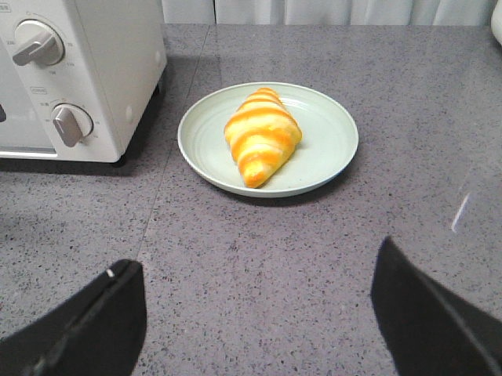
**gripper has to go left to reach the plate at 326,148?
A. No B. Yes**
A

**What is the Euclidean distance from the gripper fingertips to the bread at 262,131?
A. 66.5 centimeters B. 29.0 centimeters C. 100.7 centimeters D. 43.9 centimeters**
B

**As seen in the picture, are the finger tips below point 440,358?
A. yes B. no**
B

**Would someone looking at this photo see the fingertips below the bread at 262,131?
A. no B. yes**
B

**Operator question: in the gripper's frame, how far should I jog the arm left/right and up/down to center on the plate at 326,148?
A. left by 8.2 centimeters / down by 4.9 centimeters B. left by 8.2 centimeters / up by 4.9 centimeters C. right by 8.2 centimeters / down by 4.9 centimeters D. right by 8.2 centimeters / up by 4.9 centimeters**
C

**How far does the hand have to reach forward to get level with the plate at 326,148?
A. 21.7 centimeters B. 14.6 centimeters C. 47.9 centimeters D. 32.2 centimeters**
D

